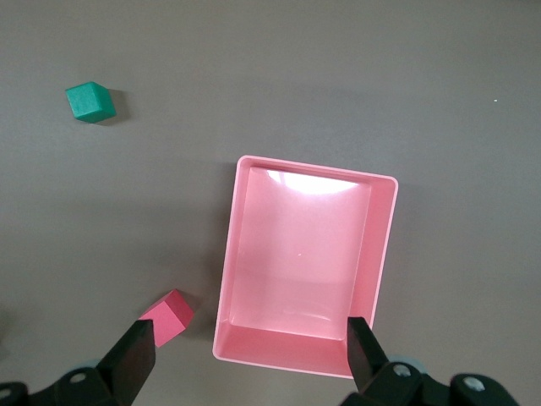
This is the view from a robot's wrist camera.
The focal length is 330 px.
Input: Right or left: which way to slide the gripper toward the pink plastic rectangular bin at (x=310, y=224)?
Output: right
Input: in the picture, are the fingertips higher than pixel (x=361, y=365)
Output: yes
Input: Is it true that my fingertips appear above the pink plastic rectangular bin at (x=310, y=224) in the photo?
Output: no
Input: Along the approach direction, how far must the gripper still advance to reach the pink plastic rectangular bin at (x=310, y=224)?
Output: 42.0 centimetres
